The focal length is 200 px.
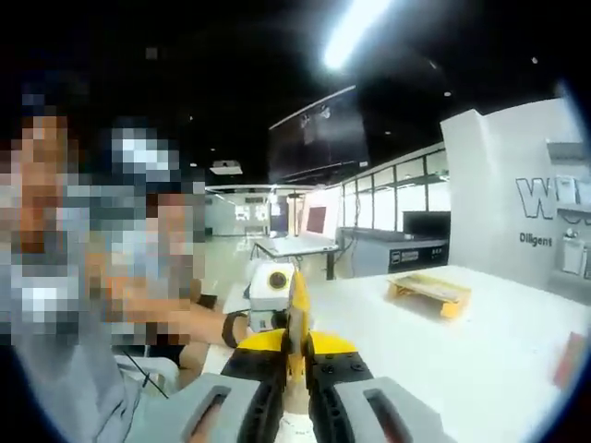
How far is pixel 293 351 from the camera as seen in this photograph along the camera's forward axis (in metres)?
0.096

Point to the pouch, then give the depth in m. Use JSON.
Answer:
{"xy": [296, 314], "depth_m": 0.088}

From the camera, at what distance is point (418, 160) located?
3.316m

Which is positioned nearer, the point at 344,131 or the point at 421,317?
the point at 421,317

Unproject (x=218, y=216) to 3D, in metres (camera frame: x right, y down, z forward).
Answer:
(-2.030, -0.613, 4.699)

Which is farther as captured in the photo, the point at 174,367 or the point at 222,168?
the point at 222,168

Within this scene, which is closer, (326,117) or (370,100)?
(326,117)

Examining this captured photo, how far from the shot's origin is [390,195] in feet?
14.453

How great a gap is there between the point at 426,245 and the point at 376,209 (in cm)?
294.2

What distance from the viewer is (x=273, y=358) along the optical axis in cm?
7.5

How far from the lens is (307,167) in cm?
79.8

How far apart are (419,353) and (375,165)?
5198 millimetres

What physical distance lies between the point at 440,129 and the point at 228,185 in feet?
16.382

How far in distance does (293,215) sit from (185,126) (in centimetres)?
337.9

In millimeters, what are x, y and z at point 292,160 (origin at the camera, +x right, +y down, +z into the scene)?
(-25, -376, 862)

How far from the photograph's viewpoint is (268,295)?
9.94 inches

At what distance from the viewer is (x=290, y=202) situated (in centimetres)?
504.3

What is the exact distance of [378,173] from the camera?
4856 mm
